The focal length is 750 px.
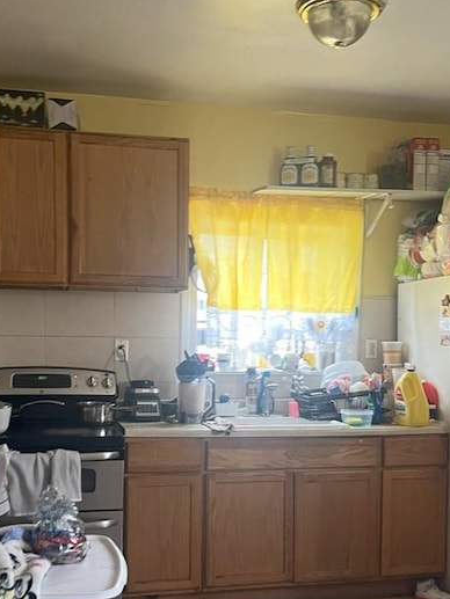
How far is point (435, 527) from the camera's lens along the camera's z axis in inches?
140

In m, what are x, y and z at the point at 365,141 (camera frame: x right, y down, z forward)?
(0.76, -0.84, 4.13)

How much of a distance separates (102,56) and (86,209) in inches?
25.9

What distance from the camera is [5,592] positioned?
1.41 metres

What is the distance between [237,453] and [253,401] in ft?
1.83

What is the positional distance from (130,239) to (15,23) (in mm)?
1014

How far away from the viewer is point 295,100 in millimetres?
3844

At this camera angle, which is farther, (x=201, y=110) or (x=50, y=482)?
(x=201, y=110)

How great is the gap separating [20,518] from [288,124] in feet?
7.82

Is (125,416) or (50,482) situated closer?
(50,482)

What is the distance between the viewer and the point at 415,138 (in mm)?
4071

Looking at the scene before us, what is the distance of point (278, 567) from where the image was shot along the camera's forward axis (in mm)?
3380

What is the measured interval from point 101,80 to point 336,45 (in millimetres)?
1256

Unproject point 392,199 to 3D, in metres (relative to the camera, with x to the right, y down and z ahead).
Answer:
(0.90, -0.53, 4.07)

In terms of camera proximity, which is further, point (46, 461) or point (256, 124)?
point (256, 124)

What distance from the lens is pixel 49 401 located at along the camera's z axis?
139 inches

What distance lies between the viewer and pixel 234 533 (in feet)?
11.0

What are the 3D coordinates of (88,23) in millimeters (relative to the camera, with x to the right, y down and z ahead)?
(-519, -1046, 2973)

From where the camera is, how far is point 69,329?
3735 mm

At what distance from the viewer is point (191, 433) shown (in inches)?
130

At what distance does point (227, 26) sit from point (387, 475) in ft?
6.90
